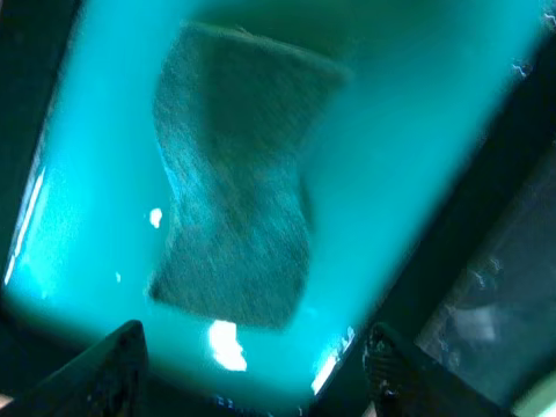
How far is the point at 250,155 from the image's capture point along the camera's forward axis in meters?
0.143

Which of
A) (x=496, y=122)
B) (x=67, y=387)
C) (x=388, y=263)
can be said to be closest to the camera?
(x=67, y=387)

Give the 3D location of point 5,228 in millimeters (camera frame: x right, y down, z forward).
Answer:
(-124, 9, 162)

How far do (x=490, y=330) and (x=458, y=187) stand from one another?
0.275 ft

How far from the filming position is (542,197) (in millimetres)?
177

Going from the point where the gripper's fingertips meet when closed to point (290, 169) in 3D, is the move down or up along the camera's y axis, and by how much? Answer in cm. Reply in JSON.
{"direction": "up", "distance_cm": 4.9}

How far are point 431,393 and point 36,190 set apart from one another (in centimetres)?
17.3

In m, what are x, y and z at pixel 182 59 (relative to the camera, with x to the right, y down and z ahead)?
(-0.034, -0.052, 0.130)

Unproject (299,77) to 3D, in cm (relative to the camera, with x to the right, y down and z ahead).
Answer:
(0.7, -4.7, 13.5)

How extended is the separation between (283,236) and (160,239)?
61 mm

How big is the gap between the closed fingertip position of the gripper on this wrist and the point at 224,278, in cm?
6.2

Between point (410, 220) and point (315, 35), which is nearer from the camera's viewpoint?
point (315, 35)

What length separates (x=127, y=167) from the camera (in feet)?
0.537

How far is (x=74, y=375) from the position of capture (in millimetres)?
63

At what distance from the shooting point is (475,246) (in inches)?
6.74

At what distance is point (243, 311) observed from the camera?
15.8cm

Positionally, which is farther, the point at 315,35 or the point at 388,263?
the point at 388,263

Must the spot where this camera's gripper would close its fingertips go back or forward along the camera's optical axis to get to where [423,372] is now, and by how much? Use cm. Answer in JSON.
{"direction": "back", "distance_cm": 2.6}

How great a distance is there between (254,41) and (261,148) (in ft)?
0.123

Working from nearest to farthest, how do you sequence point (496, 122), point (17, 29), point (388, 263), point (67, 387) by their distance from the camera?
point (67, 387)
point (17, 29)
point (496, 122)
point (388, 263)

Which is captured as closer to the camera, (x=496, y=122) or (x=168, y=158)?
(x=168, y=158)

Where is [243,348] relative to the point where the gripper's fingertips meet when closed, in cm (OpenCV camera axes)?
(-1.2, 3.9, 10.1)

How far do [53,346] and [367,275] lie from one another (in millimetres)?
163

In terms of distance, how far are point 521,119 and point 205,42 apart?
0.131 meters

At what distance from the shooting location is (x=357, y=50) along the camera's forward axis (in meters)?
0.155

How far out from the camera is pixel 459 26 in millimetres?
155

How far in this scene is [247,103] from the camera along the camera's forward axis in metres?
0.136
